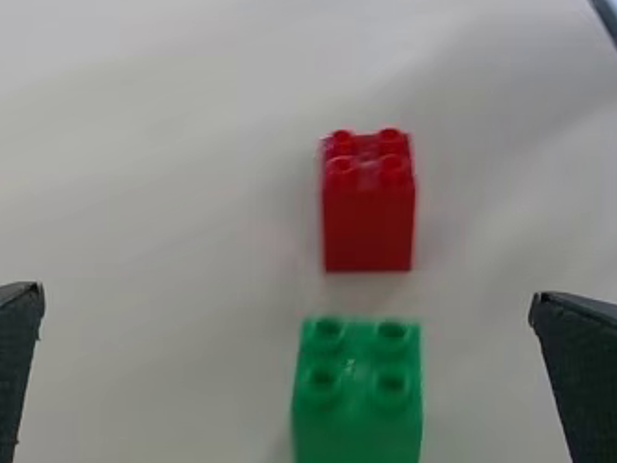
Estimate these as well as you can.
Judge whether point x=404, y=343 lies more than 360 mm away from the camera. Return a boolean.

false

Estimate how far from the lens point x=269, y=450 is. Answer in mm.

About 205 mm from the camera.

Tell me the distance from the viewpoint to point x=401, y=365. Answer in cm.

Roughly 18 cm.

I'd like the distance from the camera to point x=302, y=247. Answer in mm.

273 mm from the camera.

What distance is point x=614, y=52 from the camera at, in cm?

It's about 36 cm away.

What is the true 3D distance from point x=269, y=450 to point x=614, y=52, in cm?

About 26 cm.

